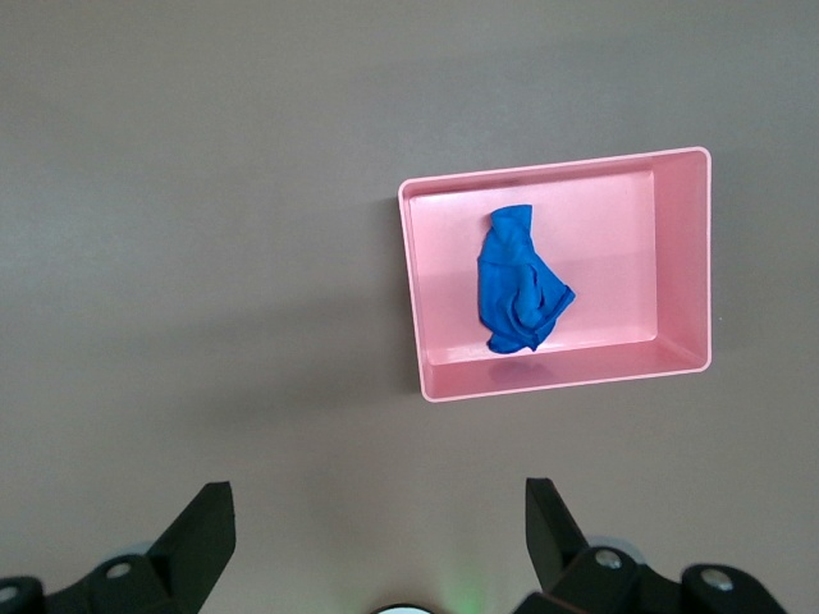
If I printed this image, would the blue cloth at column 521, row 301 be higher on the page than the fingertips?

Yes.

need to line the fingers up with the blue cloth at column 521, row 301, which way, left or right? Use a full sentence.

The blue cloth at column 521, row 301 is positioned to the gripper's right.

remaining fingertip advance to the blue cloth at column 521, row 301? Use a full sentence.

The remaining forward travel before the fingers are even with the blue cloth at column 521, row 301 is 16.7 inches.

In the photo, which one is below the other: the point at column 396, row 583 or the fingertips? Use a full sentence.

The point at column 396, row 583 appears below the fingertips in the photo.

